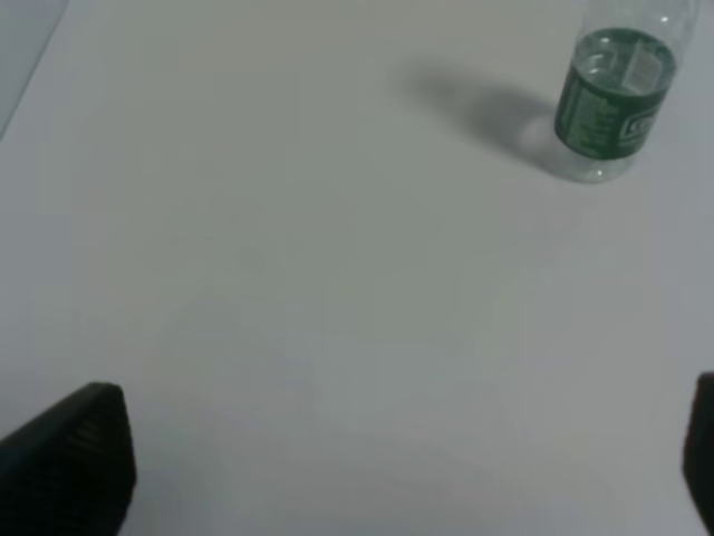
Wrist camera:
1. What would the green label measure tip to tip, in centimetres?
8.1
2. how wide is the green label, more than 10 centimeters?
No.
